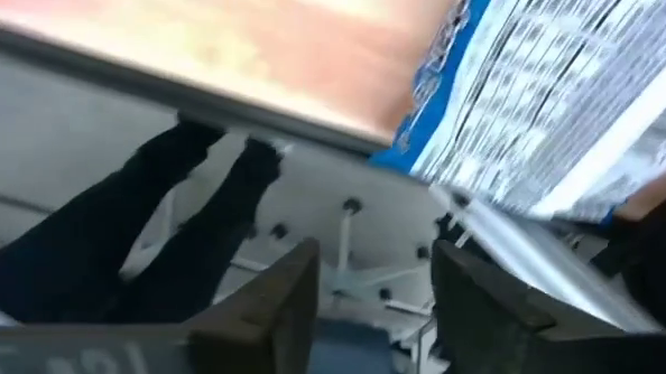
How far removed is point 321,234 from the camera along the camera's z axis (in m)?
1.602

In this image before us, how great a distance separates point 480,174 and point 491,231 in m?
0.029

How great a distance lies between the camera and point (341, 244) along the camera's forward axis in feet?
5.323

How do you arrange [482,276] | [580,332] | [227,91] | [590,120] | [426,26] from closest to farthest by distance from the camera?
[580,332], [482,276], [590,120], [426,26], [227,91]

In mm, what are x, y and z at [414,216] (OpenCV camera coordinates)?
(324, 118, 1438)

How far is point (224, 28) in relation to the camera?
15.7cm

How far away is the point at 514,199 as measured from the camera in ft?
0.474

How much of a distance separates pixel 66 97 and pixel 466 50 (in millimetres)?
1321

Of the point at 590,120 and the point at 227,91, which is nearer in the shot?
the point at 590,120

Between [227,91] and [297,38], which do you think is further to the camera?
[227,91]

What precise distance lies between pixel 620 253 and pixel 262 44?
18.2 cm

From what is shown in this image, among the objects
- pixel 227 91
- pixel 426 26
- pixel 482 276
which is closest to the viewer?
pixel 482 276

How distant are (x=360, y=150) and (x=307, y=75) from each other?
0.045 metres

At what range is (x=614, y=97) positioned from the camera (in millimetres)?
110

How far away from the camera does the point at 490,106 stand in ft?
0.423

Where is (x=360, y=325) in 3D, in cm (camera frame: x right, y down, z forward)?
(9.4, 46.8, 121.9)

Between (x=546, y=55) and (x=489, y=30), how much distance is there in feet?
0.064

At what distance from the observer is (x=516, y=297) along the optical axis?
68 millimetres

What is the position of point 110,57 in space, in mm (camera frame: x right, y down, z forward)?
(-107, -62, 178)

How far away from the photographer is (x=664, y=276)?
147 mm

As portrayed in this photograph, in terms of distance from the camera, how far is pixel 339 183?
1.384 m

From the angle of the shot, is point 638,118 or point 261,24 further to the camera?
point 261,24

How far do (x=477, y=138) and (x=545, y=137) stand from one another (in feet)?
0.076
